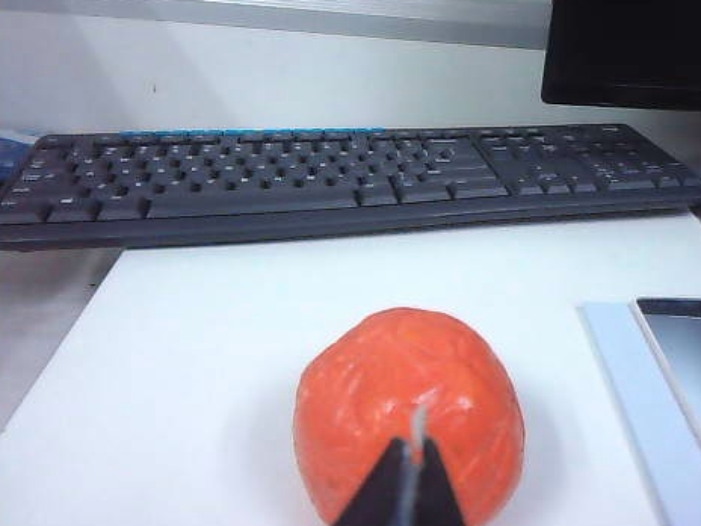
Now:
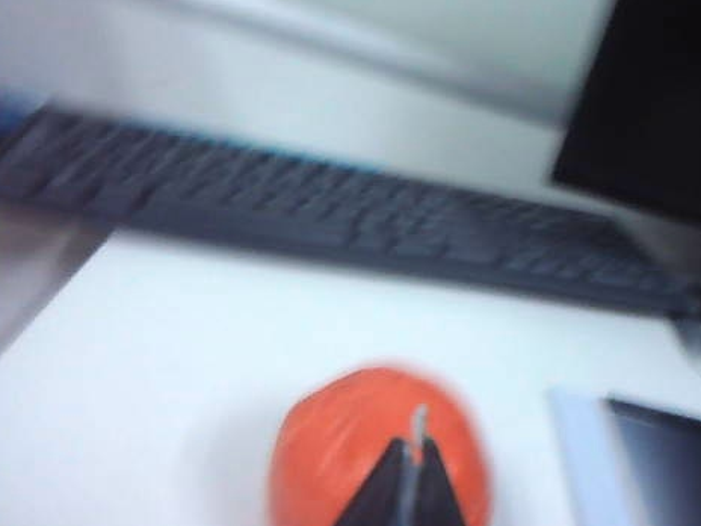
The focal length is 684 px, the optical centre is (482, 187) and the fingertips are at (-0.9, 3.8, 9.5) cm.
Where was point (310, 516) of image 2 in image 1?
[333, 467]
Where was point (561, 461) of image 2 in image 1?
[603, 370]
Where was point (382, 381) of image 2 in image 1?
[388, 324]
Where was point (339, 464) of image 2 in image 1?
[354, 409]
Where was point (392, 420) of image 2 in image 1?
[402, 359]
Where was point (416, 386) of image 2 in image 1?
[423, 322]
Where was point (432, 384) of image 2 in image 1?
[441, 317]
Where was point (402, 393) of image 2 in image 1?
[409, 332]
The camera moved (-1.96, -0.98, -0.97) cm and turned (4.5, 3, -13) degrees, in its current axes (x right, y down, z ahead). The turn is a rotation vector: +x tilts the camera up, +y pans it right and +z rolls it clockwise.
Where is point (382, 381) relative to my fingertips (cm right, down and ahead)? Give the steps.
In image 1: (388, 324)
Lens distortion: small
Corrected for the turn = (388, 324) rotated by (-4.5, -3, 13) degrees = (314, 352)
Parallax in x = 314 - 382 = -68 px
Pixels from centre = 314 - 482 = -168 px
Depth = (focal length * move right - pixels from centre * move ahead) / parallax = (684 * (-1.96) - (-168) * (-0.97)) / (-68) = (-1340.64 - 162.96) / (-68) = -1503.6 / (-68) = 22.1 cm
Right of the camera = (x - centre x) * depth / focal length = (382 - 482) * 22.1 / 684 = -3.2 cm
Down from the camera = (y - centre y) * depth / focal length = (381 - 187) * 22.1 / 684 = 6.3 cm
From the fingertips = (right, down, depth) - fingertips = (-3.2, 6.3, 22.1) - (-0.9, 3.8, 9.5) = (-2.3, 2.5, 12.6) cm
Between the fingers? no
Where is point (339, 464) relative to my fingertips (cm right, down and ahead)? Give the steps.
In image 1: (354, 409)
Lens distortion: small
Corrected for the turn = (354, 409) rotated by (-4.5, -3, 13) degrees = (258, 432)
Parallax in x = 258 - 339 = -81 px
Pixels from centre = 258 - 482 = -224 px
Depth = (focal length * move right - pixels from centre * move ahead) / parallax = (684 * (-1.96) - (-224) * (-0.97)) / (-81) = (-1340.64 - 217.28) / (-81) = -1557.92 / (-81) = 19.2 cm
Right of the camera = (x - centre x) * depth / focal length = (339 - 482) * 19.2 / 684 = -4.0 cm
Down from the camera = (y - centre y) * depth / focal length = (464 - 187) * 19.2 / 684 = 7.8 cm
From the fingertips = (right, down, depth) - fingertips = (-4.0, 7.8, 19.2) - (-0.9, 3.8, 9.5) = (-3.1, 4.0, 9.7) cm
Between the fingers? no
